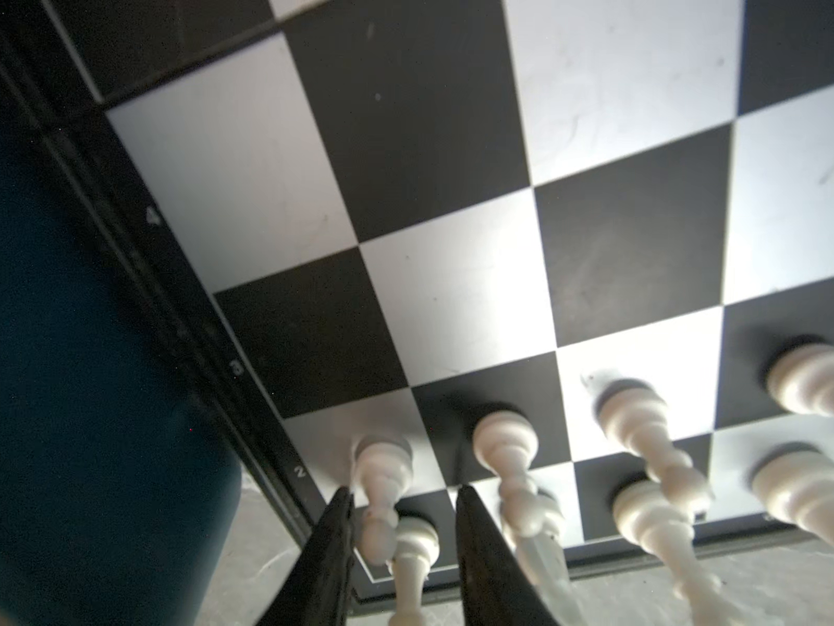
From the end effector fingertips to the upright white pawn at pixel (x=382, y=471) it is 0.5 in.
